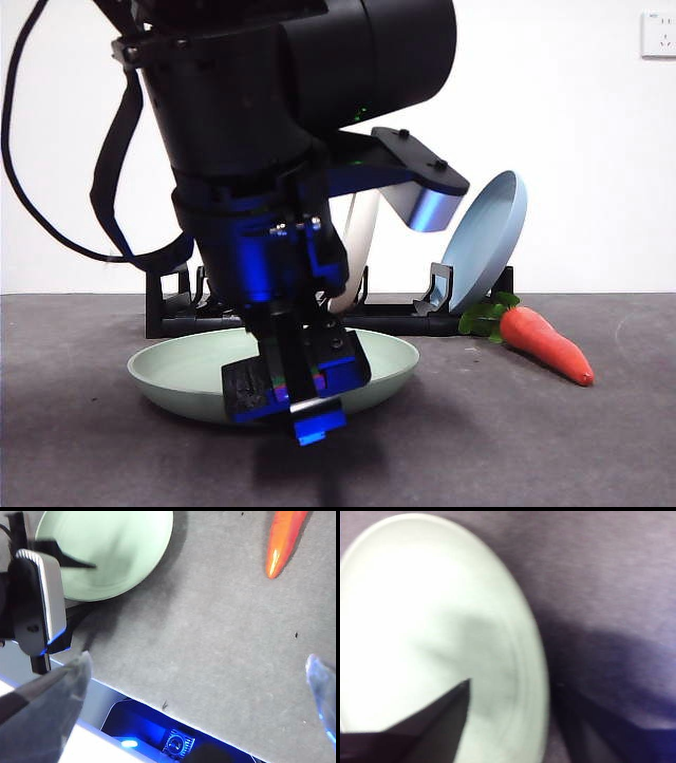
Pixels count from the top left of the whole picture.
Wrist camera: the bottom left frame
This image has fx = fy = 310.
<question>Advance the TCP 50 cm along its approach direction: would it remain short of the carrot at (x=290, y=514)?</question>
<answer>Nope</answer>
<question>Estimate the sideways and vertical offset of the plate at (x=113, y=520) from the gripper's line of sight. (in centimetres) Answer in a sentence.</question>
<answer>That's 12.1 cm to the left and 2.1 cm up.</answer>
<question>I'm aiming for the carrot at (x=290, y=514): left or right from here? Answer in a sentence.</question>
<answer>The answer is right.</answer>
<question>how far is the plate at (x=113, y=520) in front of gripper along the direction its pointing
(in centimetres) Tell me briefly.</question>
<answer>Looks like 33.3 cm.</answer>
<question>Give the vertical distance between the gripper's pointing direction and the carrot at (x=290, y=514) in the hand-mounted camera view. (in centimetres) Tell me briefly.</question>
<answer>About 3.8 cm up.</answer>
